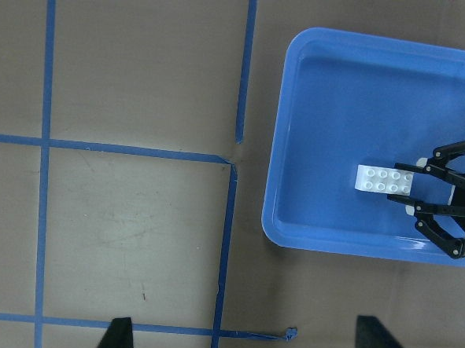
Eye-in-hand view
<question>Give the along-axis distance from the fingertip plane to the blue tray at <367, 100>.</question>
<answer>The blue tray at <367, 100> is 326 millimeters ahead.</answer>
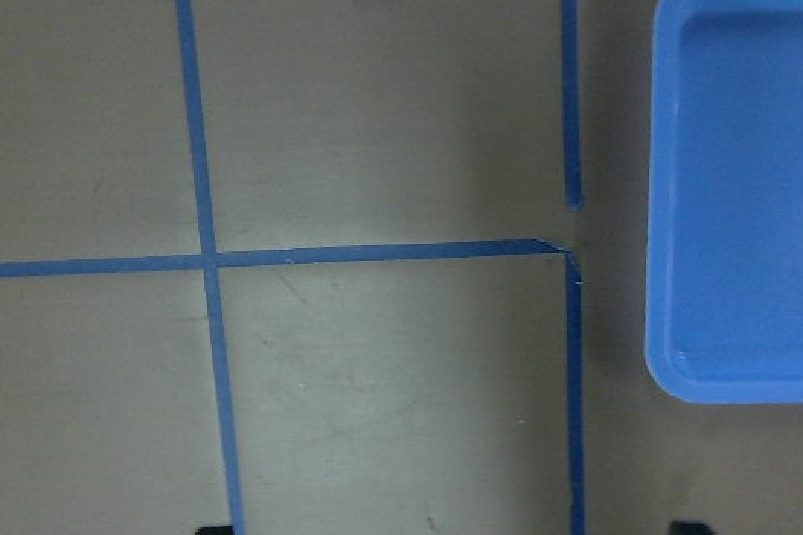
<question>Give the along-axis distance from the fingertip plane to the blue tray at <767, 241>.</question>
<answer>The blue tray at <767, 241> is 308 millimeters ahead.</answer>
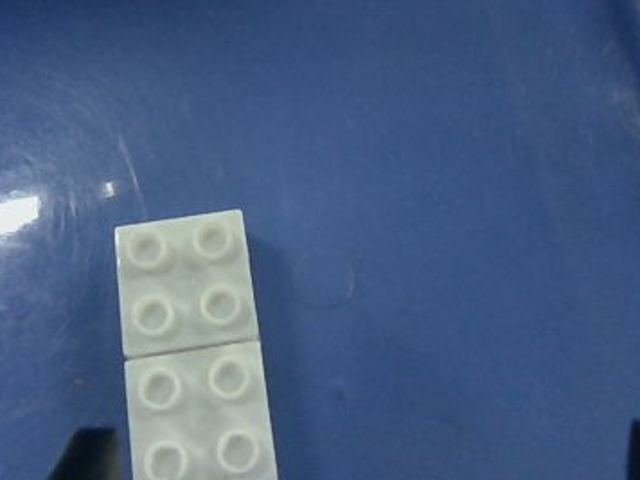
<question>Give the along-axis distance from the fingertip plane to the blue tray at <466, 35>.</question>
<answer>The blue tray at <466, 35> is 103 millimeters ahead.</answer>
